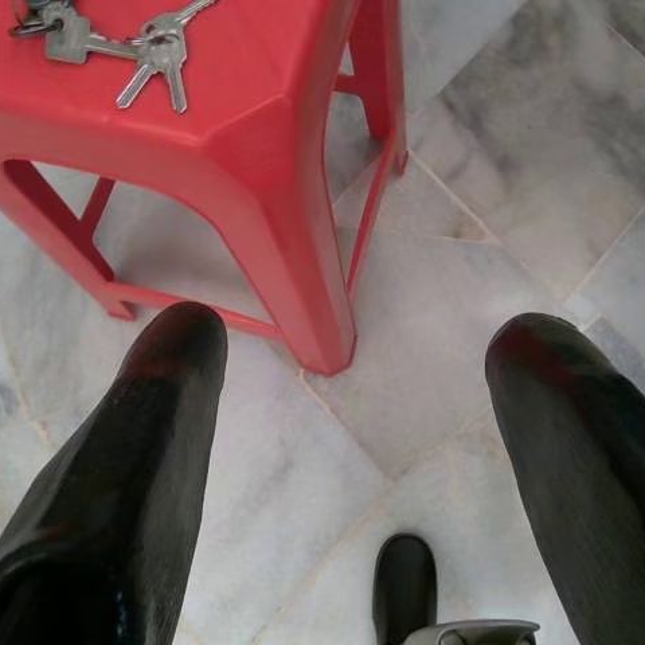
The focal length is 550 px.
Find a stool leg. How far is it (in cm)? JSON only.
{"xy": [376, 36], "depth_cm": 48.9}
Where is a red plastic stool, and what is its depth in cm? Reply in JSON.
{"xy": [0, 108], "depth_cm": 28.1}
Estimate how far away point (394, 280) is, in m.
0.695
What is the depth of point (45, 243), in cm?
50.6
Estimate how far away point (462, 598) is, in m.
0.601
